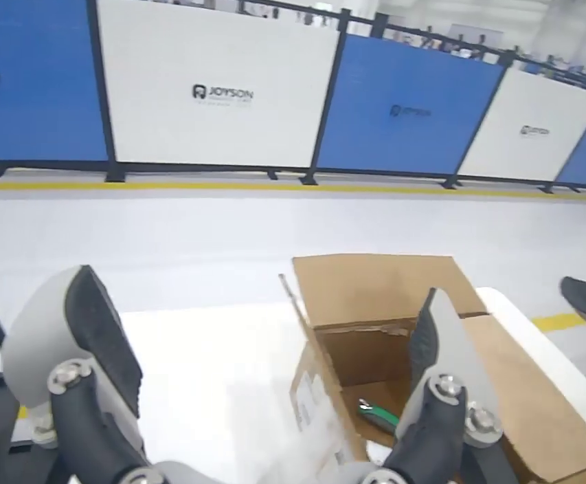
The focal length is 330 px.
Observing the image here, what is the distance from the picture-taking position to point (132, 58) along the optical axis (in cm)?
194.9

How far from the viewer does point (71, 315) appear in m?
0.074

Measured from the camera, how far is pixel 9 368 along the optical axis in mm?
66

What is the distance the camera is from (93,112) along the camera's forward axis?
2.030 meters

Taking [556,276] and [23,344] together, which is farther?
[556,276]

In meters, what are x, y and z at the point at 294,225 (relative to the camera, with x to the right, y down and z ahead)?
(0.011, -0.105, 2.223)

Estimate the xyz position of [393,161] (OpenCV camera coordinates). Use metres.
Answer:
(0.854, -0.679, 2.962)

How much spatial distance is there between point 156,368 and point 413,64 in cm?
268.9

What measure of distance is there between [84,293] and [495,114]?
137.69 inches

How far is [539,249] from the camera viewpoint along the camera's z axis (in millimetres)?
2549

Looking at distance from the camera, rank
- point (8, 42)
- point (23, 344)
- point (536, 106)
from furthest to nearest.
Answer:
point (536, 106)
point (8, 42)
point (23, 344)

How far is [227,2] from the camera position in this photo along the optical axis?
2.026 metres

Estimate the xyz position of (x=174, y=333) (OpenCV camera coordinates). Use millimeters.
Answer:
(-211, 165, 562)

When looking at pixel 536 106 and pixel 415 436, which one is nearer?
pixel 415 436

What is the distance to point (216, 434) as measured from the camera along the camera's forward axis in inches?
17.11

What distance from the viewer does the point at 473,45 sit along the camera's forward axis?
256.7 cm

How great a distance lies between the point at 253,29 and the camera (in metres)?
2.058

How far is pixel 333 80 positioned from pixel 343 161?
0.639 m

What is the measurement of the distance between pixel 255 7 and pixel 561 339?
2.587m

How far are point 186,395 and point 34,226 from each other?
1824mm

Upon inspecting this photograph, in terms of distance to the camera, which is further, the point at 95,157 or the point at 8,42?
the point at 95,157

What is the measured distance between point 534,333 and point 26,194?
260.7cm

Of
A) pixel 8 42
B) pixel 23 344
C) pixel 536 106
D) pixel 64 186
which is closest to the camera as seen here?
pixel 23 344
